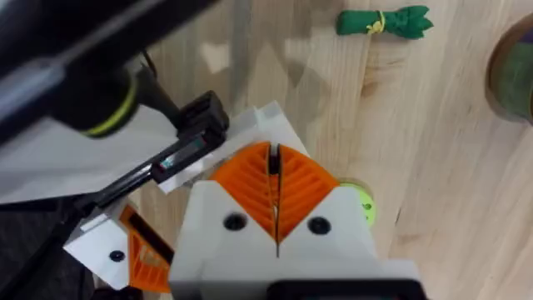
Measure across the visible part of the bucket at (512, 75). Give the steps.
Physical span ≈ 11.6 cm
Edges: (509, 29), (509, 119)
Span in pixels = 119 − 29 = 90 px
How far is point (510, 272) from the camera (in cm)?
51.3
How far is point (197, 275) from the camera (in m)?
0.115
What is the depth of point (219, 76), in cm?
35.5
